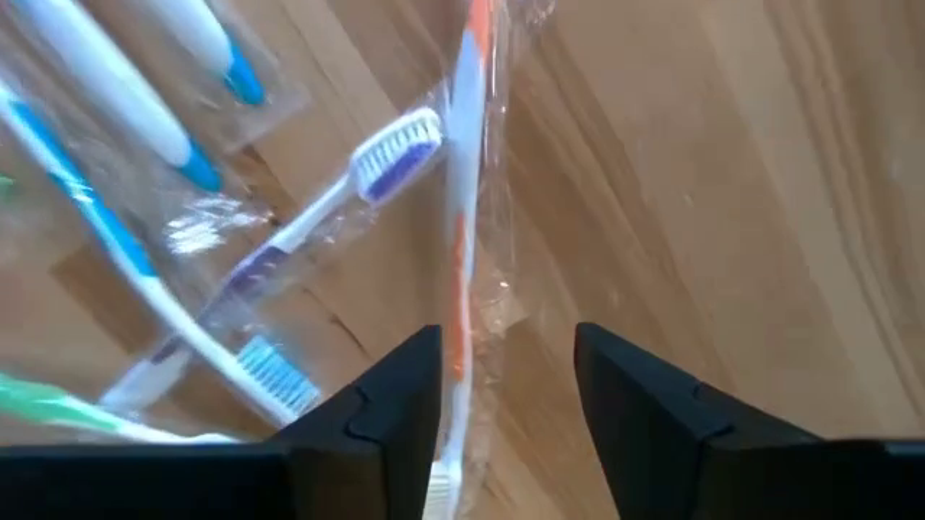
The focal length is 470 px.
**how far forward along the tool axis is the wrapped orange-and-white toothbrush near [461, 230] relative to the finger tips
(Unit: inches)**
Approximately 1.9 in

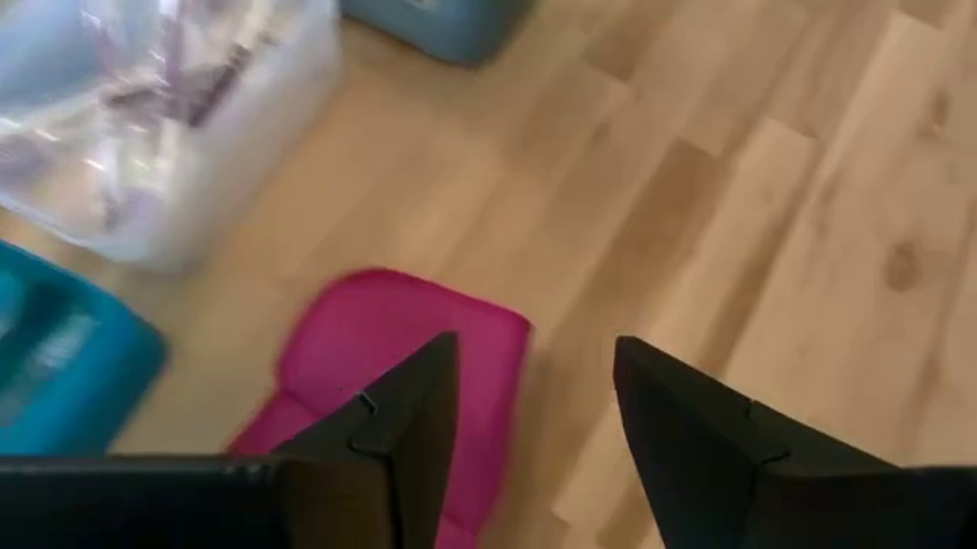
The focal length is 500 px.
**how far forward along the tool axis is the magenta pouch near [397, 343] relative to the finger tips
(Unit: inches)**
Approximately 4.4 in

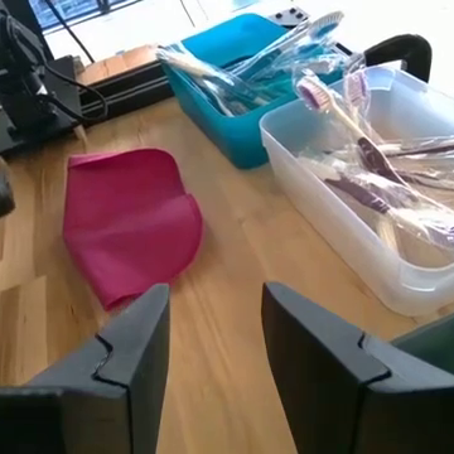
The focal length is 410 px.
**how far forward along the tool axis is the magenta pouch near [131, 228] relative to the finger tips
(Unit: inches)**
Approximately 8.9 in

